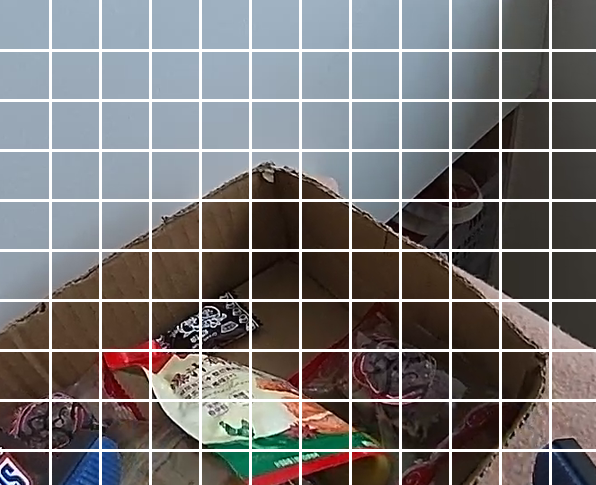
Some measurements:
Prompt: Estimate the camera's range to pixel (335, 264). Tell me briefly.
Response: About 289 mm from the camera.

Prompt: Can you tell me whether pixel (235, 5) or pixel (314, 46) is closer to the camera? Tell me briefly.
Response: Should be pixel (235, 5).

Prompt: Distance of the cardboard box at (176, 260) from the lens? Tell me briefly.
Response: Roughly 289 mm from the viewpoint.

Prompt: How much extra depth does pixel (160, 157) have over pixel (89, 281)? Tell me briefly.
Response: Around 53 mm, I think.

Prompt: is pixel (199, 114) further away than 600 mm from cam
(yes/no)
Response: No.

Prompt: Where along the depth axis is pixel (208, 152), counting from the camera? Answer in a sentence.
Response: It's about 339 mm away.

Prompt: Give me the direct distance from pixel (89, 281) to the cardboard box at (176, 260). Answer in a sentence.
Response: I get 49 mm.

